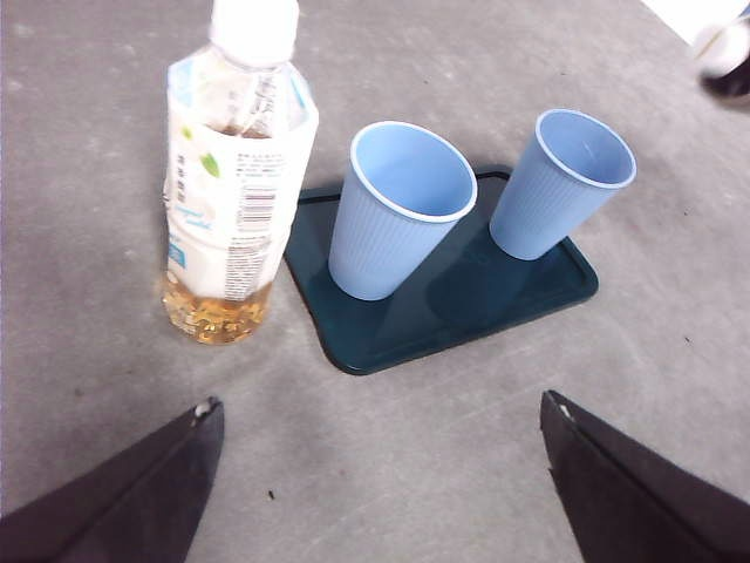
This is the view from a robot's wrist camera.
Compared with the tray at (470, 292), which side is the label on in the image, left or right? Format: JSON
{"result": "left"}

Seen from the wrist camera, is moving the tray at (470, 292) toward the bottle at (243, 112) a move to the right or to the left? Format: JSON
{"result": "left"}

If the gripper has to reach the bottle, which way should it move vertically in the image, up or down? Format: JSON
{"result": "up"}

Seen from the wrist camera, is moving the blue cup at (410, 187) toward the label a move to the right or to the left? Format: JSON
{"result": "left"}

Relative to the photo, should the label be pushed down or up so it arrives at the tray at (470, 292)? Format: JSON
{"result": "down"}

